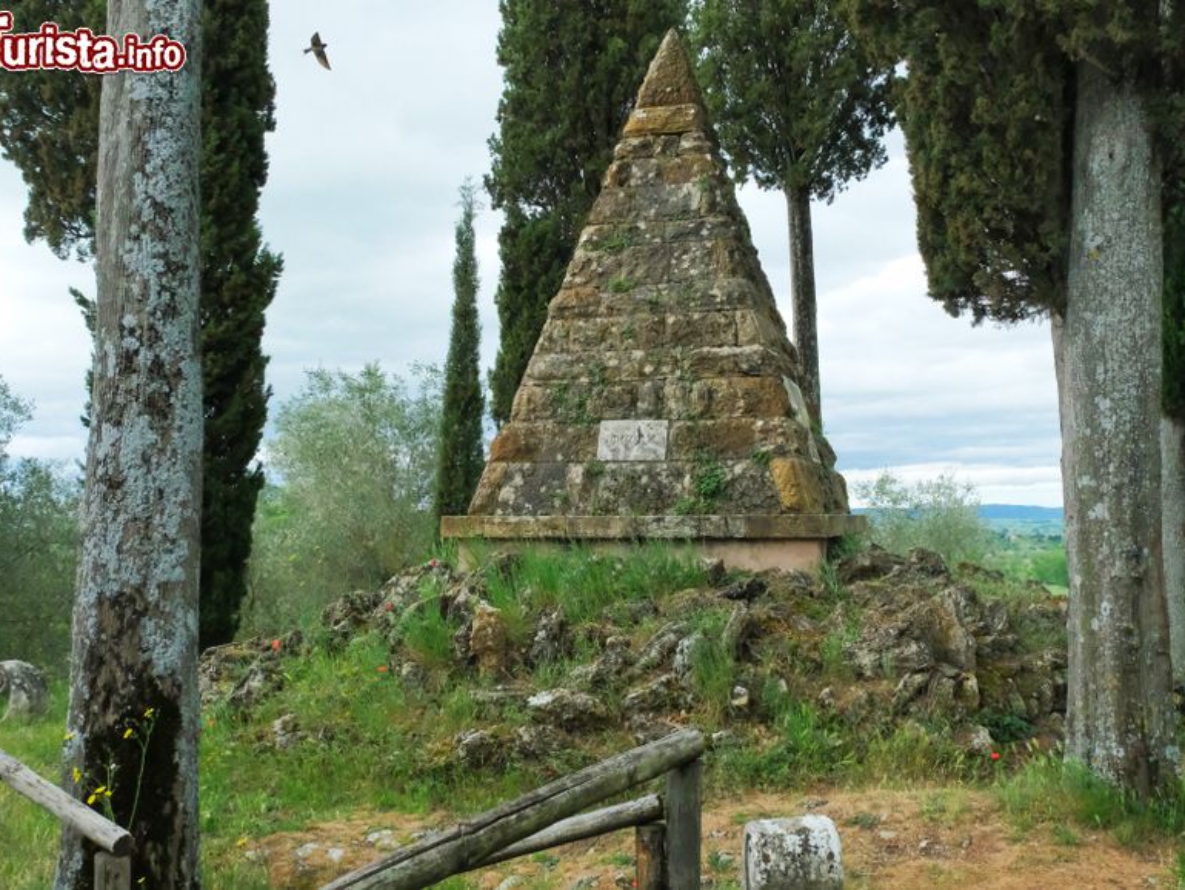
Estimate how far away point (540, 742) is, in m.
6.736
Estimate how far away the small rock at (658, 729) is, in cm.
683.6
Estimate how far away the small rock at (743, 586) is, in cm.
794.3
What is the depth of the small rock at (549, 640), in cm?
767.6
